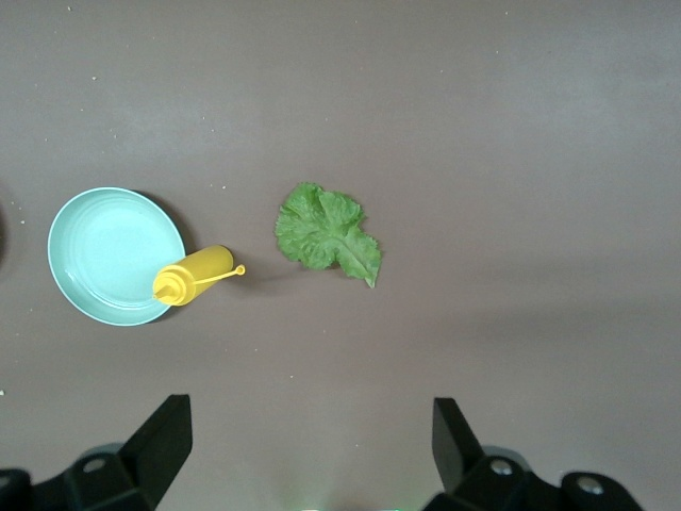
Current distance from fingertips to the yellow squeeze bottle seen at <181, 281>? That's about 32.3 centimeters.
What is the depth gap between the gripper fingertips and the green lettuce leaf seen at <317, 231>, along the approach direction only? Around 40.9 centimeters forward.
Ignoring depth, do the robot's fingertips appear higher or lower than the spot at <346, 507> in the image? The robot's fingertips are higher in the image.
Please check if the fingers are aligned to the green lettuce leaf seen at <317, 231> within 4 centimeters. no
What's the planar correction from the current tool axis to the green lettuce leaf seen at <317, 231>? Move 2.1 centimeters left and 4.8 centimeters up.
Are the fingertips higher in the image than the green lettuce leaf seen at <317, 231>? No.
